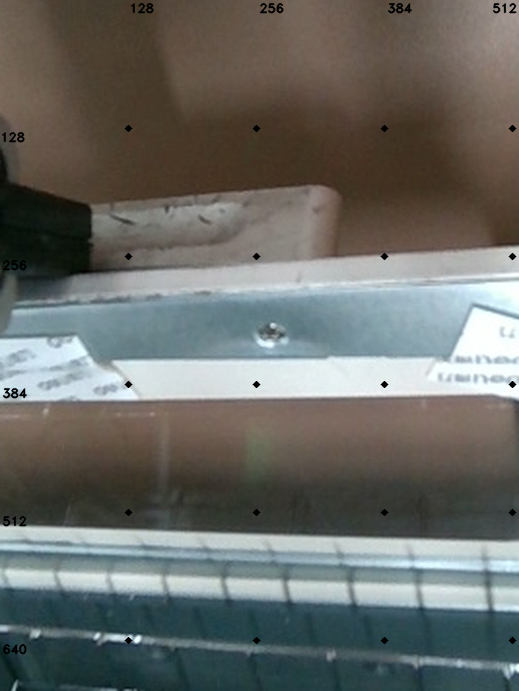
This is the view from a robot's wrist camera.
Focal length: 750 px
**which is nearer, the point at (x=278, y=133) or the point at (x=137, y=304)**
point at (x=137, y=304)

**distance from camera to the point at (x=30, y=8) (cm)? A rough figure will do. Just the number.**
23

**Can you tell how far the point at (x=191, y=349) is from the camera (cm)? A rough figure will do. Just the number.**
15

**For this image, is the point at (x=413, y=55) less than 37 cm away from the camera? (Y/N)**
Y

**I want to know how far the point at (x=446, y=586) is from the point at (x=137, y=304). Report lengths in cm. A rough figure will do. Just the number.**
16

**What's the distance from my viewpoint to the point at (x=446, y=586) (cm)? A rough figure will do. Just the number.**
25

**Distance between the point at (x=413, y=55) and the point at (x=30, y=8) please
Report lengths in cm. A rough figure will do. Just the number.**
12

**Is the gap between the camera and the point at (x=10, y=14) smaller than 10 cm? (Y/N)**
N

